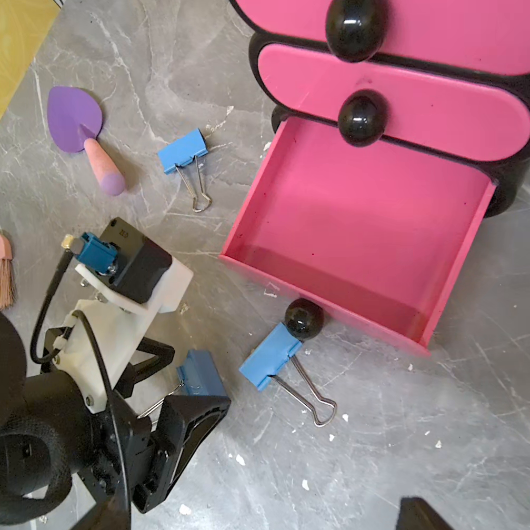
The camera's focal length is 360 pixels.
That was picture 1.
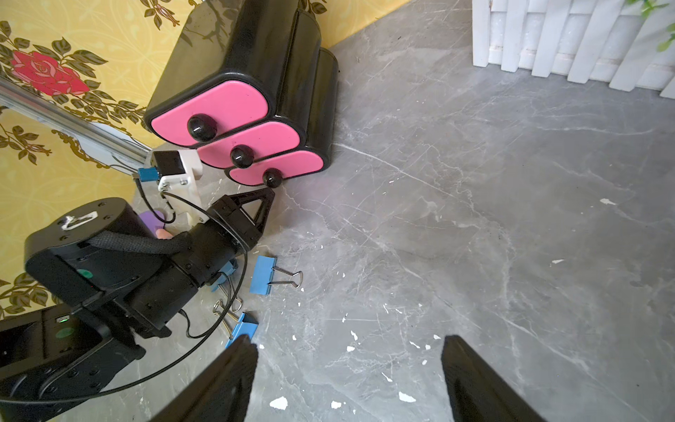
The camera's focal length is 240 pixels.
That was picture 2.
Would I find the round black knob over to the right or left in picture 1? Right
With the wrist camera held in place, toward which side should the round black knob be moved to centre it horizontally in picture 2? Right
